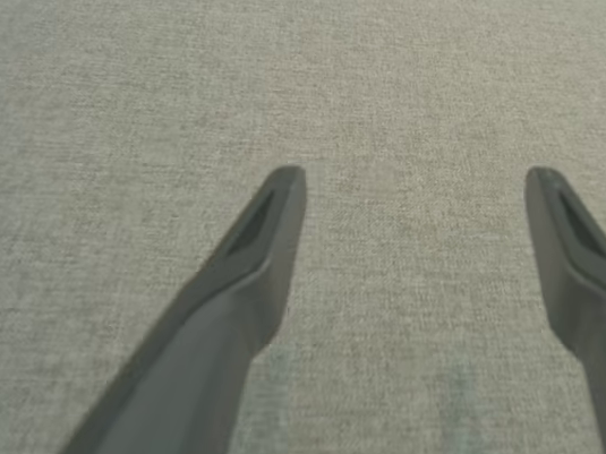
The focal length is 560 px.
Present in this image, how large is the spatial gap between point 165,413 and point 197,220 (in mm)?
100

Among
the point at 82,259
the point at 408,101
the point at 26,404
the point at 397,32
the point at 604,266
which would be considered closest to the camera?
the point at 604,266

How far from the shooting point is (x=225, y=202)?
0.172 meters

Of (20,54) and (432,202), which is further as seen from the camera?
(20,54)

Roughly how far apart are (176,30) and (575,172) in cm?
16.6

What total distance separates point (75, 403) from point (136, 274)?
34 millimetres

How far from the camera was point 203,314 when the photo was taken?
0.082 metres

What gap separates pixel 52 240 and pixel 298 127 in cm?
8.1

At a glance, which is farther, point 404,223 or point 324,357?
point 404,223

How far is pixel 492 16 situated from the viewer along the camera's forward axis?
25.8 cm

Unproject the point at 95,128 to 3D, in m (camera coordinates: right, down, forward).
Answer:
(-0.066, -0.032, 0.189)

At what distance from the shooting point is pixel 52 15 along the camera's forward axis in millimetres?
228

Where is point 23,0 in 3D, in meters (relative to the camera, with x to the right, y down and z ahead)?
(-0.113, -0.092, 0.234)

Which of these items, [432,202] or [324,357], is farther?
[432,202]

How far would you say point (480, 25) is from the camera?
9.83 inches

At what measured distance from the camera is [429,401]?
0.138m

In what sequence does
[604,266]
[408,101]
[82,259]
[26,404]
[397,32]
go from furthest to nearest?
1. [397,32]
2. [408,101]
3. [82,259]
4. [26,404]
5. [604,266]

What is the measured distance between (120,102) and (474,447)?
153mm

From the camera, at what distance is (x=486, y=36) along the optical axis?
9.60 inches

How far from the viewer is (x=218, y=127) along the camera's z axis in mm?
192

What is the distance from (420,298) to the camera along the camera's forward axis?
0.507 feet

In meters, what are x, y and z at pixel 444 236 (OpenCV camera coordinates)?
(0.044, 0.003, 0.168)

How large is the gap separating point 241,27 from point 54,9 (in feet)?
0.243
